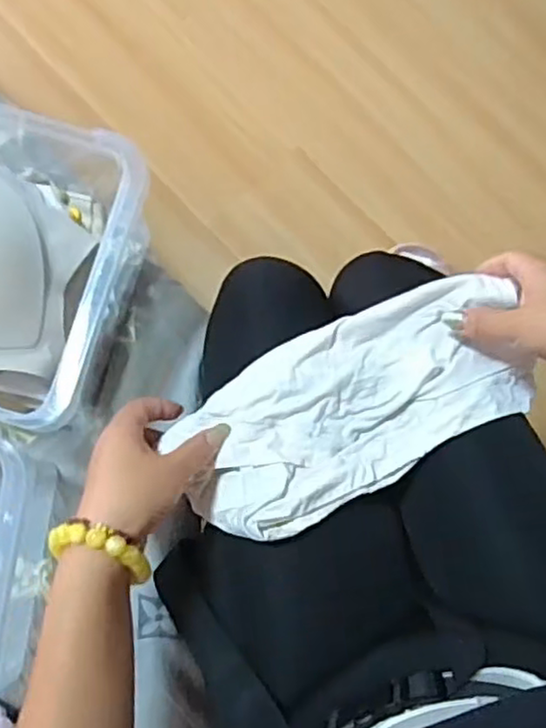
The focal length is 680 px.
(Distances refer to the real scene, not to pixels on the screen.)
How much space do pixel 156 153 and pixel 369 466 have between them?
80.5 cm

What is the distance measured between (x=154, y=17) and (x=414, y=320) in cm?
90.3

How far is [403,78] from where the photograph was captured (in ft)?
3.83

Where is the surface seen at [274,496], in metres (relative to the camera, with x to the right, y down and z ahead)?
(0.002, 0.099, 0.482)

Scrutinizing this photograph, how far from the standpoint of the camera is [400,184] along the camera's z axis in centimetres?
112.8

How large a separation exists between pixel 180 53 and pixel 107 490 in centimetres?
95.7

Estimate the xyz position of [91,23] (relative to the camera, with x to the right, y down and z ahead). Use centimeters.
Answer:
(-28.8, -53.8, 122.0)

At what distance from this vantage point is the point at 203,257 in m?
1.07

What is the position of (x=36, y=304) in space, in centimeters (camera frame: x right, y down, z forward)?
(-17.5, -3.8, 53.2)

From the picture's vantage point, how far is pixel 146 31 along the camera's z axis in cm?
121.2

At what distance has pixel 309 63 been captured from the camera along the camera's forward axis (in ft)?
3.85

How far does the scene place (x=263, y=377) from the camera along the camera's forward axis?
514mm

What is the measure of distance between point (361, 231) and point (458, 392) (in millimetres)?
617

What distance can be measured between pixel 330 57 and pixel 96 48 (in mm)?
381

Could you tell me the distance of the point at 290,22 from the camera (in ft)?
3.92

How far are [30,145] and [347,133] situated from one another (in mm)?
601

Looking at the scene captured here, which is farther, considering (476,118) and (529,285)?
(476,118)

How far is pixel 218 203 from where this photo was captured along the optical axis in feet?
3.64

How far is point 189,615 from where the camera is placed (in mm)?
496
